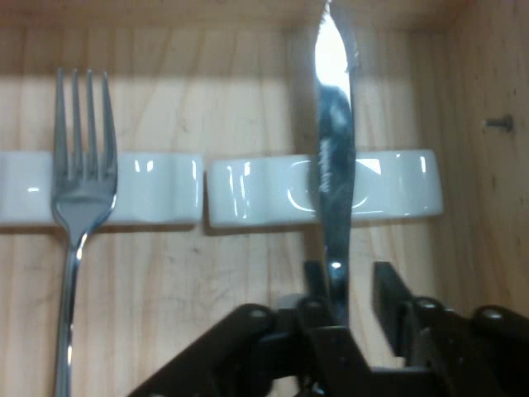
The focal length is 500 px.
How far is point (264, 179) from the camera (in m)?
0.23
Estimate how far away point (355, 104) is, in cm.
25.8
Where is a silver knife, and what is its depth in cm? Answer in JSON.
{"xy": [336, 152], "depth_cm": 24.0}
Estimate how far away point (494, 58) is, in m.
0.23
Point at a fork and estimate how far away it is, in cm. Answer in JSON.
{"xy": [85, 181], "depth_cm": 22.1}
